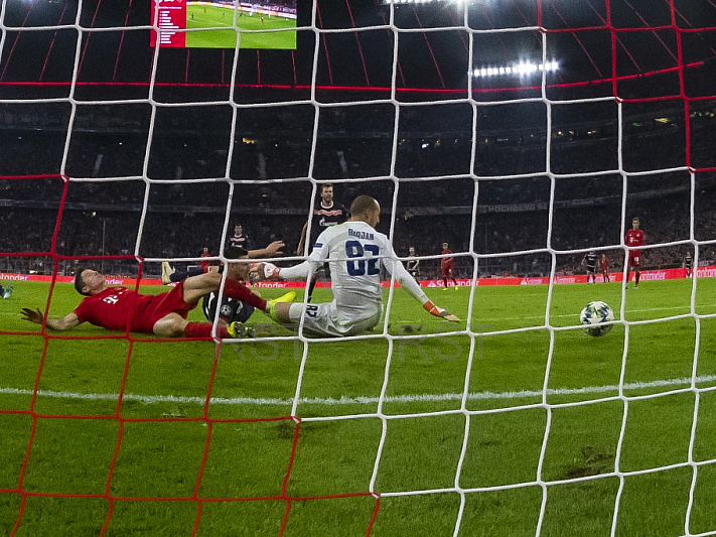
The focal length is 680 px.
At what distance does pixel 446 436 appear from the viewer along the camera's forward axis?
3340 mm

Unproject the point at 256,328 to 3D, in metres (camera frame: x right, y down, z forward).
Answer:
(-0.90, 0.53, 6.03)

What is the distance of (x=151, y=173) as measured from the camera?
24.0m

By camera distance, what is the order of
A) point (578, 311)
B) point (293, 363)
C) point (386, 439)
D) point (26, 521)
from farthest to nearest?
1. point (578, 311)
2. point (293, 363)
3. point (386, 439)
4. point (26, 521)

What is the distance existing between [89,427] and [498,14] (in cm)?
2124

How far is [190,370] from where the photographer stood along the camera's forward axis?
490 cm

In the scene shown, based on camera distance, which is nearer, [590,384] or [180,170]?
[590,384]

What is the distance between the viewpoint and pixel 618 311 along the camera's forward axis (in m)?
8.77

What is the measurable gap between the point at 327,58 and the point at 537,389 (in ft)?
65.2

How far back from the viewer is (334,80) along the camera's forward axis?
23090mm

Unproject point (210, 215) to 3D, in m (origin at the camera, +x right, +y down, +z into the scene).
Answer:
(-5.27, -1.91, 24.50)

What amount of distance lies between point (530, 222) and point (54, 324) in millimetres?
20310

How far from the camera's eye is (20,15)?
2154cm

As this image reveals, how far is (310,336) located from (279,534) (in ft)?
11.8

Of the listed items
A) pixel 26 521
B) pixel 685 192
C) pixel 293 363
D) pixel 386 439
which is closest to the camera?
pixel 26 521

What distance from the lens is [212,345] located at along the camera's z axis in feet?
19.9

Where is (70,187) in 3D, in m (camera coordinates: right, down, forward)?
(-10.35, -2.90, 24.62)

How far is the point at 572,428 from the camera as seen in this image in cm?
347

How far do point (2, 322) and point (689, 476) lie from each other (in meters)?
7.25

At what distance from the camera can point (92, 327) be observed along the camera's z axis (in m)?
6.77

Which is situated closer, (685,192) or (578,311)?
(578,311)

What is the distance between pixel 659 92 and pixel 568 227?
529cm

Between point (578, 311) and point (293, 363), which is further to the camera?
point (578, 311)
